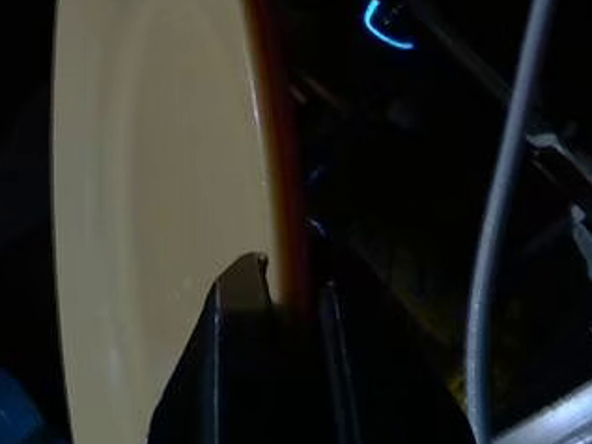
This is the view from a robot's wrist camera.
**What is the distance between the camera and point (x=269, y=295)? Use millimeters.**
89 mm

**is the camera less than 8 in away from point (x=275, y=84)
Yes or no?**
yes

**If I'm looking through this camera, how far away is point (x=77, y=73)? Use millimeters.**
231 mm

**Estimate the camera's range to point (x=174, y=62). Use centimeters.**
17.5 cm

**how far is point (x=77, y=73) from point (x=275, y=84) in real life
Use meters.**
0.156 m

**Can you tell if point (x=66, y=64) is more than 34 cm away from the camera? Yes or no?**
no

